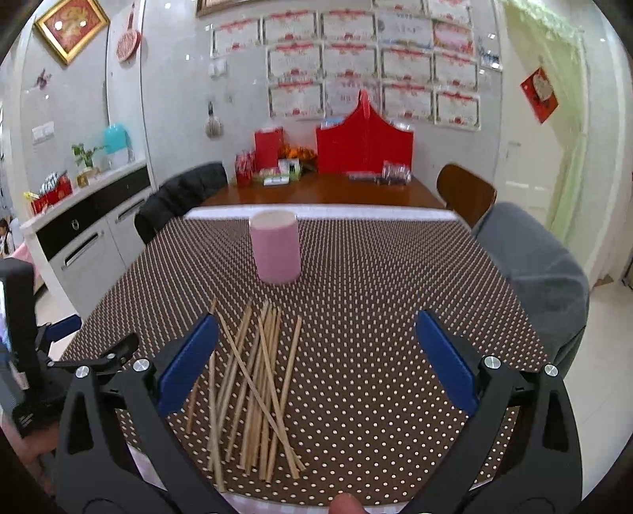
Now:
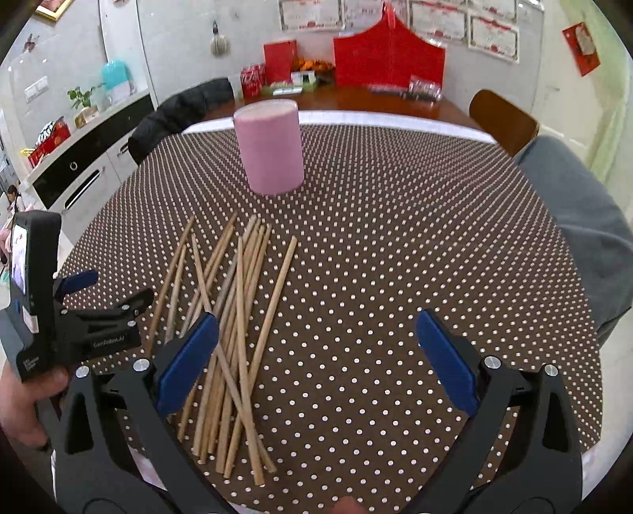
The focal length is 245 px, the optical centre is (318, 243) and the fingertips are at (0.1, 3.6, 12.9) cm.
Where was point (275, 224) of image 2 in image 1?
[283, 307]
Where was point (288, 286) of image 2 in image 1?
[299, 351]
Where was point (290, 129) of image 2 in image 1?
[292, 236]
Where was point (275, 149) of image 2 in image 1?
[280, 250]
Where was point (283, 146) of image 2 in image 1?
[286, 248]
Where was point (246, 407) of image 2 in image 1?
[281, 428]
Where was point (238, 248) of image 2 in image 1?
[258, 324]
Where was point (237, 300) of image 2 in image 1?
[265, 360]
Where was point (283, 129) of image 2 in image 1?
[286, 236]
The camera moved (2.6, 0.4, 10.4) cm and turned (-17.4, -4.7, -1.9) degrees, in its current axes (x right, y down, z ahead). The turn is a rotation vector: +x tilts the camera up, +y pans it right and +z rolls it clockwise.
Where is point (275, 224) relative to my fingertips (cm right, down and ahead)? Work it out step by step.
Same point in image 1: (283, 307)
Lens distortion: small
Without the rotation = (283, 307) rotated by (17.4, 4.7, 1.9) degrees = (303, 230)
Parallax in x = 303 - 275 = 28 px
Pixels from centre = 303 - 318 = -15 px
Depth = (focal length * move right - pixels from centre * move ahead) / parallax = (245 * 2.6 - (-15) * 10.4) / 28 = (637 - (-156)) / 28 = 793 / 28 = 28.3 cm
Right of the camera = (x - centre x) * depth / focal length = (275 - 318) * 28.3 / 245 = -5.0 cm
Down from the camera = (y - centre y) * depth / focal length = (224 - 243) * 28.3 / 245 = -2.2 cm
From the fingertips = (right, down, depth) - fingertips = (-5.0, -2.2, 28.3) - (0.1, 3.6, 12.9) = (-5.1, -5.8, 15.4) cm
Between the fingers? no
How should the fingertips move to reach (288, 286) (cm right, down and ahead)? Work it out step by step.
Same point in image 1: (299, 351)
Lens distortion: small
Without the rotation = (299, 351) rotated by (17.4, 4.7, 1.9) degrees = (318, 270)
Parallax in x = 318 - 288 = 30 px
Pixels from centre = 318 - 318 = 0 px
Depth = (focal length * move right - pixels from centre * move ahead) / parallax = (245 * 2.6 - 0 * 10.4) / 30 = (637 - 0) / 30 = 637 / 30 = 21.2 cm
Right of the camera = (x - centre x) * depth / focal length = (288 - 318) * 21.2 / 245 = -2.6 cm
Down from the camera = (y - centre y) * depth / focal length = (286 - 243) * 21.2 / 245 = 3.7 cm
From the fingertips = (right, down, depth) - fingertips = (-2.6, 3.7, 21.2) - (0.1, 3.6, 12.9) = (-2.7, 0.1, 8.3) cm
Between the fingers? no
